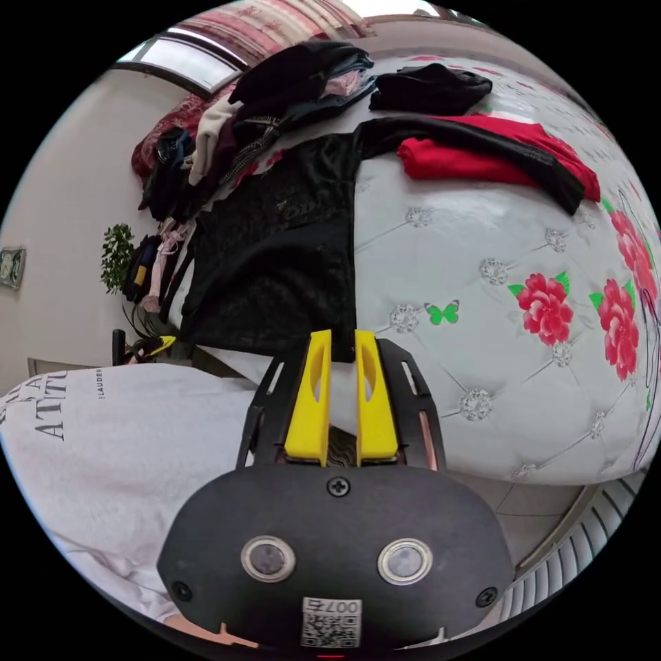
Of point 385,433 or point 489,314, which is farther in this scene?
point 489,314

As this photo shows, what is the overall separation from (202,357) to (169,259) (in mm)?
881

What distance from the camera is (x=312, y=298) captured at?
0.25 metres

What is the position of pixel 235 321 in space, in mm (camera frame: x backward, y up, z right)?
(-344, 28, -176)

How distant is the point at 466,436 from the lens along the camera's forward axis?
0.15 m

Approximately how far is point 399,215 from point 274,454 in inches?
11.13

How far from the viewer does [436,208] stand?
0.644 feet

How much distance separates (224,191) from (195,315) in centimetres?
52.7

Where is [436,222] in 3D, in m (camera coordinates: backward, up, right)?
(-0.196, 0.143, 0.135)

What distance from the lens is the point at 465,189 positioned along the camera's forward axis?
0.577ft

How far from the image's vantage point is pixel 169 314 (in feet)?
2.05

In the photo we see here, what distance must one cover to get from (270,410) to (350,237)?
0.781 feet

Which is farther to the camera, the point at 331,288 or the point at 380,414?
the point at 331,288

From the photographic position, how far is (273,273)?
12.18 inches

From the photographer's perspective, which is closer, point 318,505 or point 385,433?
point 318,505

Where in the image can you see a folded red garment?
(468, 169)

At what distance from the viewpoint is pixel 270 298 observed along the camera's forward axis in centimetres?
30.5

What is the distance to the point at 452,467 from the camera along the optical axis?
16.3cm
